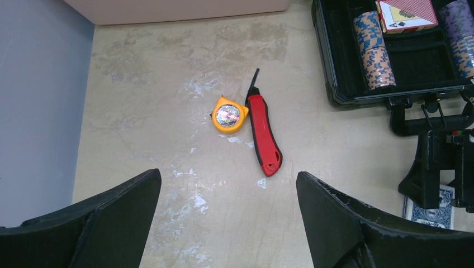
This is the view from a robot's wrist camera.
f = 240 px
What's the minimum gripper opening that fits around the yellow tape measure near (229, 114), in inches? 2.2 in.
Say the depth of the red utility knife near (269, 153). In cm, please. 39.7 cm.
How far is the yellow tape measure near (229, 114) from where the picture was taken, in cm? 41.5 cm.
